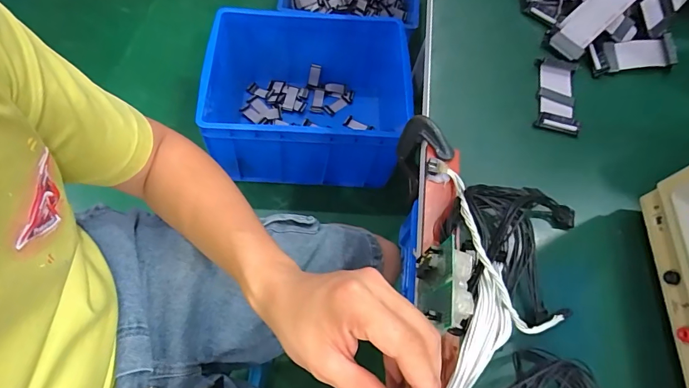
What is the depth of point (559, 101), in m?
0.418
